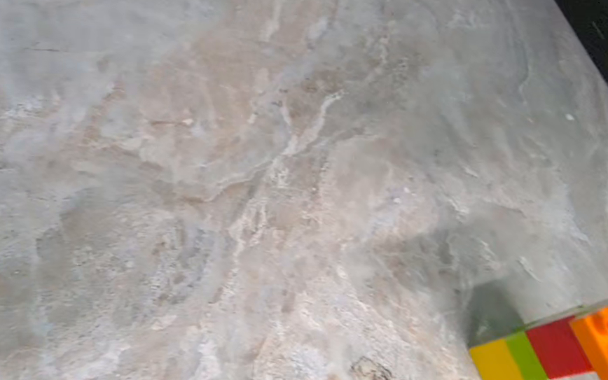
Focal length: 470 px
**Question:** What depth does the camera see pixel (293,255) at, in meters? Roughly is fine.
**Answer:** 0.35

**Question:** Which of pixel (460,345) or pixel (208,369) is the shorter distance from the camera?
**Answer:** pixel (208,369)

**Question:** Distance of pixel (459,348) from camera < 0.22 meters?
**Answer:** No.

**Question:** Find the distance between pixel (92,89) and the camera. I need it in meters. Roughly is fine.
**Answer:** 0.36

**Question:** What's the distance from my viewpoint to pixel (181,238), in meters? Roughly is fine.
**Answer:** 0.33

